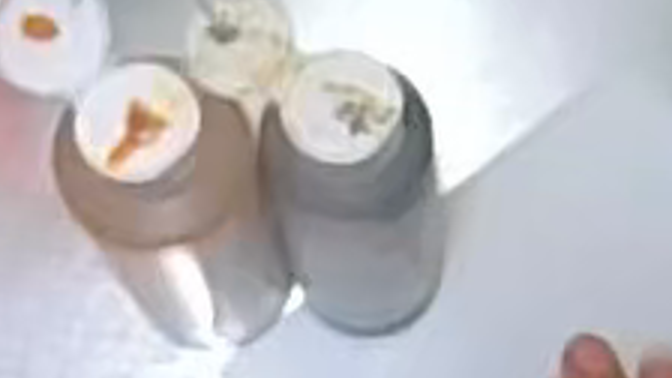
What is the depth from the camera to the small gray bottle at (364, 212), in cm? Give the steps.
Opposite edges: (335, 52), (373, 337)
Real size parallel to the image plane ≈ 7.3 cm
Size in the image = sqrt((373 - 335)^2 + (337 - 52)^2) = 288 px
Focal length ≈ 1980 px
Distance = focal length * real size / size in the image = 1980 * 7.3 / 288 = 50.2 cm
